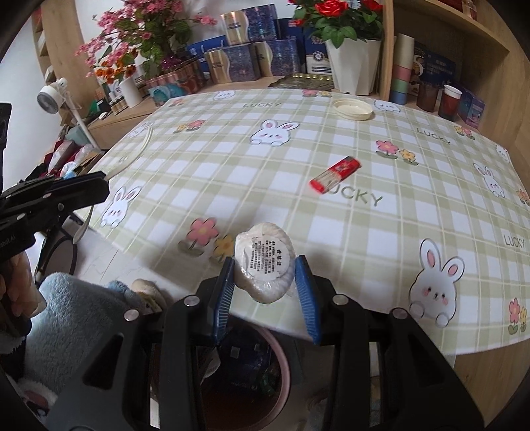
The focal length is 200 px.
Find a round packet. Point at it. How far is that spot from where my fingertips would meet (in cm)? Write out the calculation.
Where the fingertips would meet: pixel (267, 268), depth ≈ 12.9 cm
Round packet: pixel (264, 253), depth ≈ 11.9 cm
Forward = object depth − fingertip depth = 11.9 − 12.9 = -1.0 cm
Right of the fingertips ≈ -0.2 cm
Down from the fingertips ≈ -1.2 cm
Straight-line distance = √(forward² + right² + down²) = √((-1.0)² + (-0.2)² + (-1.2)²) = 1.6 cm
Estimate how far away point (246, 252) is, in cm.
11.9
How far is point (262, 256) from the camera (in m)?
0.118
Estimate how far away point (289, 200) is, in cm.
24.8
